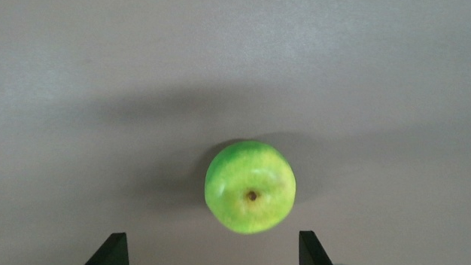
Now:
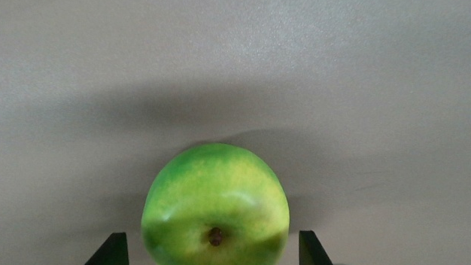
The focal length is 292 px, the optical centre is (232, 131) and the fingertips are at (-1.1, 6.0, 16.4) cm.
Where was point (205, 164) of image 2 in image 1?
[247, 152]
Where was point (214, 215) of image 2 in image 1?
[253, 182]
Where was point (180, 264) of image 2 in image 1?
[231, 211]
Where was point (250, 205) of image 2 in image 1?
[273, 177]
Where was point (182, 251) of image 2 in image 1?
[232, 204]
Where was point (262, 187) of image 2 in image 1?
[280, 167]
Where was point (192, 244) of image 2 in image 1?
[239, 200]
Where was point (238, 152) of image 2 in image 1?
[265, 146]
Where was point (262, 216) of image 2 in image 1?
[280, 184]
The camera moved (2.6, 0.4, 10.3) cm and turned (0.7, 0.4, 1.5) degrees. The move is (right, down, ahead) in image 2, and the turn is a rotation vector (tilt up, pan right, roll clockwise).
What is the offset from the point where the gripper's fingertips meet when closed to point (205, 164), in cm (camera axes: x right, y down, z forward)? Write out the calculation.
In image 1: (247, 152)
Lens distortion: small
Corrected for the turn = (247, 152) rotated by (-0.7, -0.4, -1.5) degrees = (246, 155)
Disparity in x = 246 - 205 = 41 px
Pixels from centre = 246 - 232 = 14 px
Depth = (focal length * move right - pixels from centre * move ahead) / disparity = (292 * 2.6 - 14 * 10.3) / 41 = (759.2 - 144.2) / 41 = 615 / 41 = 15.0 cm
Right of the camera = (x - centre x) * depth / focal length = (205 - 232) * 15.0 / 292 = -1.4 cm
Down from the camera = (y - centre y) * depth / focal length = (164 - 131) * 15.0 / 292 = 1.7 cm
From the fingertips = (right, down, depth) - fingertips = (-1.4, 1.7, 15.0) - (-1.1, 6.0, 16.4) = (-0.3, -4.3, -1.4) cm
Between the fingers? no
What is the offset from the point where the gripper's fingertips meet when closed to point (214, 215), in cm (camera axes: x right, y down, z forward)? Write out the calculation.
In image 1: (253, 182)
Lens distortion: small
Corrected for the turn = (253, 182) rotated by (-0.7, -0.4, -1.5) degrees = (252, 185)
Disparity in x = 252 - 214 = 38 px
Pixels from centre = 252 - 232 = 20 px
Depth = (focal length * move right - pixels from centre * move ahead) / disparity = (292 * 2.6 - 20 * 10.3) / 38 = (759.2 - 206) / 38 = 553.2 / 38 = 14.6 cm
Right of the camera = (x - centre x) * depth / focal length = (214 - 232) * 14.6 / 292 = -0.9 cm
Down from the camera = (y - centre y) * depth / focal length = (215 - 131) * 14.6 / 292 = 4.2 cm
From the fingertips = (right, down, depth) - fingertips = (-0.9, 4.2, 14.6) - (-1.1, 6.0, 16.4) = (0.2, -1.8, -1.8) cm
Between the fingers? no
